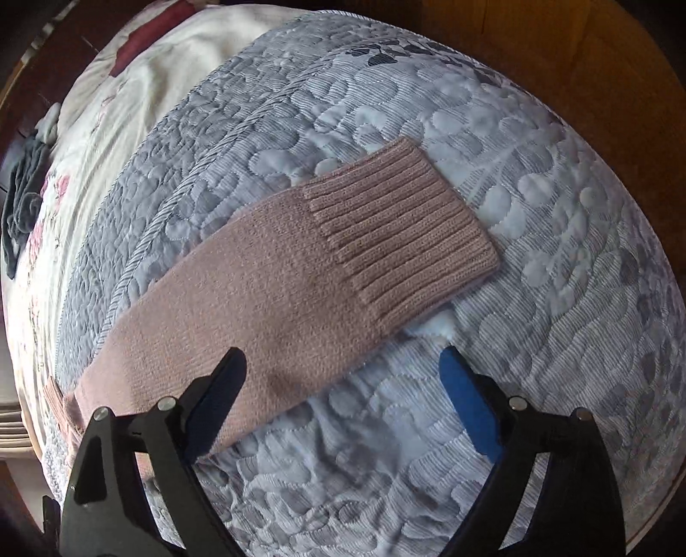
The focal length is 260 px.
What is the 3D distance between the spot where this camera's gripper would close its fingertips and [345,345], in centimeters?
1.1

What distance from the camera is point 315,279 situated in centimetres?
12.5

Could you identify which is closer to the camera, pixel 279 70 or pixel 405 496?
pixel 405 496

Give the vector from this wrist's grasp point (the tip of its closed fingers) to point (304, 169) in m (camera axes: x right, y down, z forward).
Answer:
(-0.024, -0.101, 0.014)

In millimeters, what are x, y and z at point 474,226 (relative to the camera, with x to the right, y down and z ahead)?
(65, -27, 118)

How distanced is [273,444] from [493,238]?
0.160 meters

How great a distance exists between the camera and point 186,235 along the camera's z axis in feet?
0.489

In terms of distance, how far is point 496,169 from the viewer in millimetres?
119

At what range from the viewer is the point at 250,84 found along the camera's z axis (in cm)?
16.5

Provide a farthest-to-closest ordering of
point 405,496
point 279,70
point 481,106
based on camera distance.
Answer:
point 279,70 → point 481,106 → point 405,496

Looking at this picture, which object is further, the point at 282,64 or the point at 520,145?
the point at 282,64

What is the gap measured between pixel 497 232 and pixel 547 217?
0.112 ft

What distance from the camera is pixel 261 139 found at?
151mm

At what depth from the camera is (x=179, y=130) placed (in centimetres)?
17.1

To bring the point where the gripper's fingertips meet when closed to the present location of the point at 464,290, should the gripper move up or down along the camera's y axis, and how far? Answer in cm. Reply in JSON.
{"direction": "up", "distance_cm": 3.1}

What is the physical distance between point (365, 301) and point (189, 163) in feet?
0.540

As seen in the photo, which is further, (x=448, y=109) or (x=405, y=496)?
(x=448, y=109)

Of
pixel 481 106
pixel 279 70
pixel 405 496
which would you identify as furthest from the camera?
pixel 279 70

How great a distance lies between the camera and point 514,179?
0.116 m

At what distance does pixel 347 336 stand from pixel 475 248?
76 mm

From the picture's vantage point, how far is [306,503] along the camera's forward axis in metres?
0.107

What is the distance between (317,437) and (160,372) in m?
0.105

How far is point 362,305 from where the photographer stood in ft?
0.401

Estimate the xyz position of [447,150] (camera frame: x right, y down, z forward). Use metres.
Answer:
(0.059, -0.075, 0.128)

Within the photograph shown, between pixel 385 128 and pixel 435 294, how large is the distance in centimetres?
10.3

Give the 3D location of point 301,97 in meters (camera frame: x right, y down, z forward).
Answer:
(-0.031, -0.133, 0.154)

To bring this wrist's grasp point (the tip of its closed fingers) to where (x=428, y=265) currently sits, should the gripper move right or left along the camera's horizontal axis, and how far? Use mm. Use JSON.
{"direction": "right", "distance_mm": 39}
